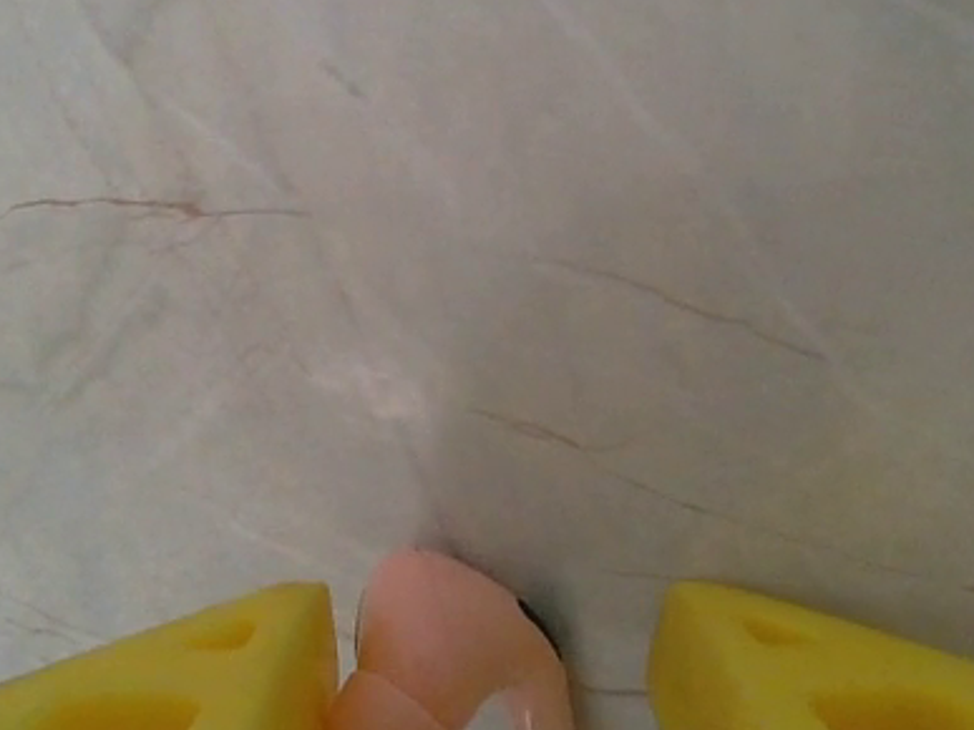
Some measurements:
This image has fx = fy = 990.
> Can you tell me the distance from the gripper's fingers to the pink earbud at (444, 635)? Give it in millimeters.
Approximately 6 millimeters.
